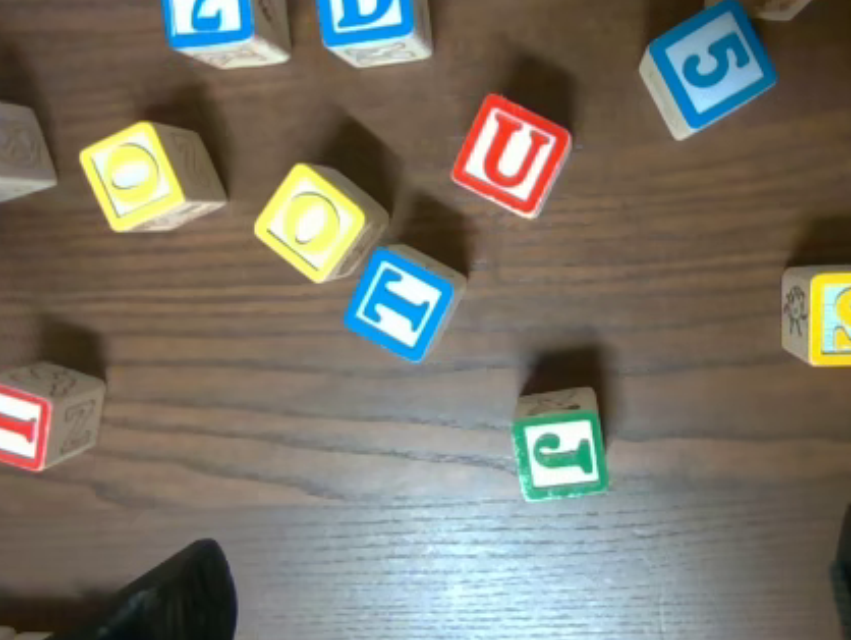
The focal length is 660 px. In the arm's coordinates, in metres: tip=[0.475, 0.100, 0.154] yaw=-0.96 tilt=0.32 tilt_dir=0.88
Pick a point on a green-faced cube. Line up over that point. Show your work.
Green-faced cube: at (556, 418)
Where the gripper would land: (551, 379)
Offset right in the picture ≈ 0.003 m
Offset up in the picture ≈ -0.008 m
Picture right, in the arm's axes = (cos(yaw), sin(yaw)) = (cos(-0.96), sin(-0.96)) = (0.574, -0.819)
Picture up, in the arm's axes = (-sin(yaw), cos(yaw)) = (0.819, 0.574)
Move = offset right × picture right + offset up × picture up = 0.003 × (0.574, -0.819) + (-0.008) × (0.819, 0.574) = (-0.005, -0.007) m
Target = tip + move = (0.475, 0.100) + (-0.005, -0.007) = (0.470, 0.093) m
Distance to move = √((-0.005)² + (-0.007)²) = 0.009 m
Lined up before moving (within 0.02 m)? 0.009 < 0.02, so yes
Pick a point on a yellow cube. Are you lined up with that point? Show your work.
Yellow cube: at (149, 170)
Where the gripper would land: (551, 379)
Offset right in the picture ≈ -0.136 m
Offset up in the picture ≈ 0.074 m
Picture right, in the arm's axes = (cos(yaw), sin(yaw)) = (cos(-0.96), sin(-0.96)) = (0.574, -0.819)
Picture up, in the arm's axes = (-sin(yaw), cos(yaw)) = (0.819, 0.574)
Move = offset right × picture right + offset up × picture up = -0.136 × (0.574, -0.819) + 0.074 × (0.819, 0.574) = (-0.017, 0.154) m
Target = tip + move = (0.475, 0.100) + (-0.017, 0.154) = (0.458, 0.254) m
Distance to move = √((-0.017)² + 0.154²) = 0.155 m
Lined up (within 0.02 m)? 0.155 ≥ 0.02, so no
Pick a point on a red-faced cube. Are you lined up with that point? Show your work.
Red-faced cube: at (512, 157)
Where the gripper would land: (551, 379)
Offset right in the picture ≈ -0.013 m
Offset up in the picture ≈ 0.077 m
Picture right, in the arm's axes = (cos(yaw), sin(yaw)) = (cos(-0.96), sin(-0.96)) = (0.574, -0.819)
Picture up, in the arm's axes = (-sin(yaw), cos(yaw)) = (0.819, 0.574)
Move = offset right × picture right + offset up × picture up = -0.013 × (0.574, -0.819) + 0.077 × (0.819, 0.574) = (0.056, 0.055) m
Target = tip + move = (0.475, 0.100) + (0.056, 0.055) = (0.531, 0.155) m
Distance to move = √(0.056² + 0.055²) = 0.078 m
Lined up (within 0.02 m)? 0.078 ≥ 0.02, so no
